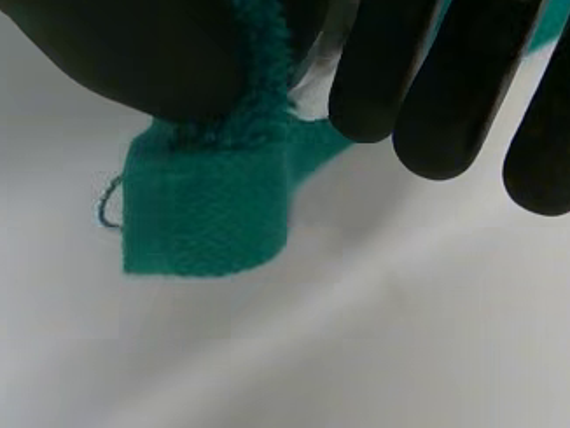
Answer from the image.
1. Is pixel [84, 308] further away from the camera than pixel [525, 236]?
no
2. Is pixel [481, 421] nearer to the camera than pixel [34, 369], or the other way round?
pixel [34, 369]
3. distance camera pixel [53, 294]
19.9 cm
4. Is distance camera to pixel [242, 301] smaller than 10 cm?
no
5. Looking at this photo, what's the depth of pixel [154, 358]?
21.1 cm
